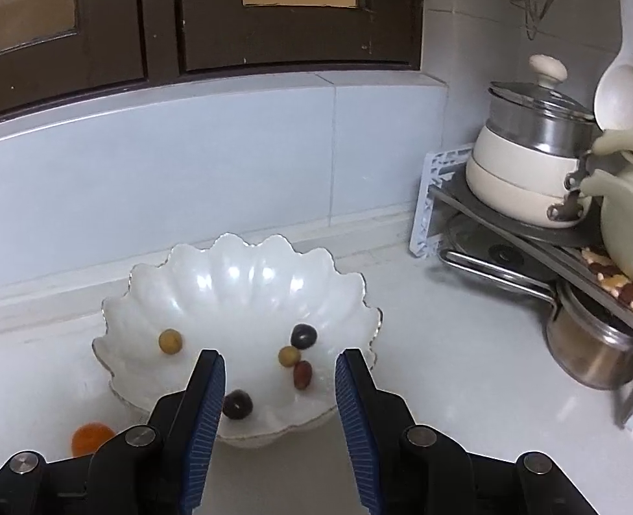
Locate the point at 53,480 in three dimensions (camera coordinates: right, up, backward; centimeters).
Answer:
(-5.3, -4.7, -6.0)

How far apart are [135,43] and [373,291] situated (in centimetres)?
43.3

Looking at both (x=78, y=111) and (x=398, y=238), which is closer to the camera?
(x=78, y=111)

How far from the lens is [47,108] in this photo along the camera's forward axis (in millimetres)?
374

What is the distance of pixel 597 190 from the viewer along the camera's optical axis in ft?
1.087

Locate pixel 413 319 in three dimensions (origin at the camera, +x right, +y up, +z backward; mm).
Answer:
(121, -76, -484)

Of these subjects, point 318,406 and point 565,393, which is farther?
point 565,393

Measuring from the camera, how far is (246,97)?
1.372 ft

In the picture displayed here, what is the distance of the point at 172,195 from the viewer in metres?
0.444

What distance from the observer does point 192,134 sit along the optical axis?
41.6 cm

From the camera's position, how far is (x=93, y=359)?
0.397 meters

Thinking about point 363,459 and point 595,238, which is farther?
point 595,238

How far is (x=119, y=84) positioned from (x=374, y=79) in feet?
1.068

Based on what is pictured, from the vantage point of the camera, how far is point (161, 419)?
84mm

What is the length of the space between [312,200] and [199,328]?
0.731 feet

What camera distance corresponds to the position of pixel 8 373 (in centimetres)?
35.7

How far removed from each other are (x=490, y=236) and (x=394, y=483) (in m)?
0.583

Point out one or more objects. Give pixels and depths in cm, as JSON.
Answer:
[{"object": "white scalloped bowl", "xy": [235, 275], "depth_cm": 48.1}, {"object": "orange fruit", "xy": [91, 437], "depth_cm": 28.3}]
